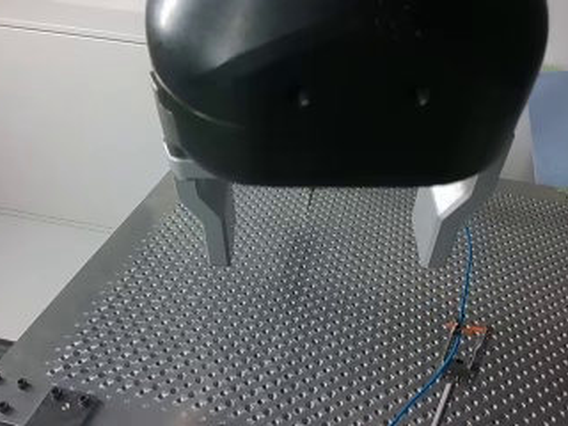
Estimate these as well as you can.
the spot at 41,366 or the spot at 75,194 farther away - the spot at 75,194
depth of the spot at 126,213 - 1.88 m
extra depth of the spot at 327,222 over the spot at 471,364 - 0.40 m
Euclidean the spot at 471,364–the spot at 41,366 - 0.43 m
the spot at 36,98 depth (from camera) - 1.71 m
